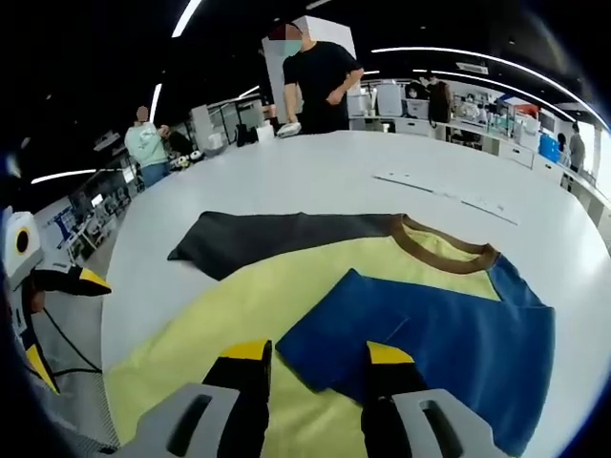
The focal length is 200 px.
What is the depth value of pixel <279, 77> in centimeters? Reply in plain English.

Along the camera's viewing axis, pixel <279, 77> is 235.8 cm out.

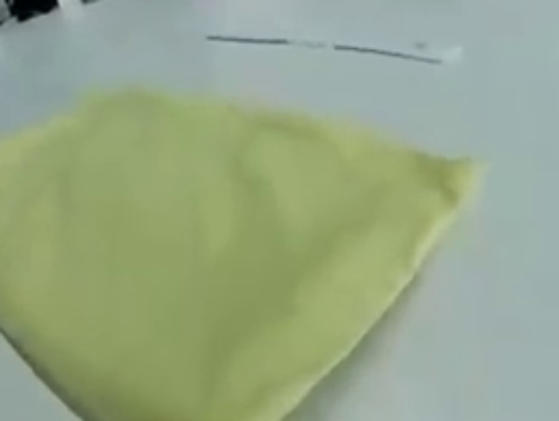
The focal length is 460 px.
What is the depth value of pixel <14, 143> in centimeters? Reply in plain English.

Along the camera's viewing axis, pixel <14, 143> is 33.7 cm out.

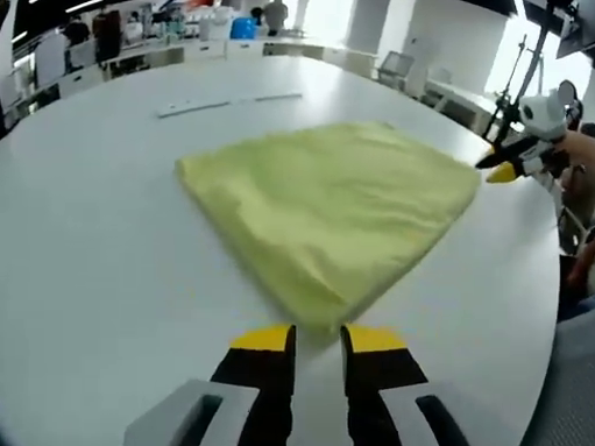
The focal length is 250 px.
What is the depth value of pixel <469, 341> in centimeters? Reply in plain English.

Along the camera's viewing axis, pixel <469, 341> is 13.5 cm out.

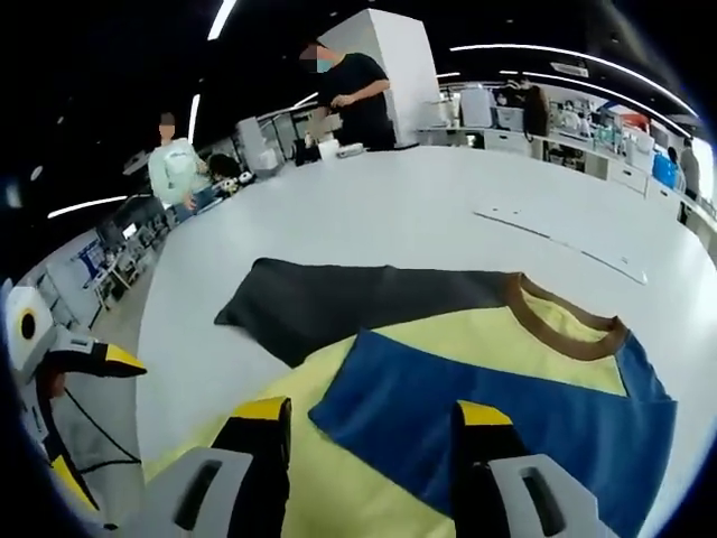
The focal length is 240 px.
What is the depth value of pixel <407, 135> in centimeters? Reply in plain English.

Along the camera's viewing axis, pixel <407, 135> is 230.9 cm out.

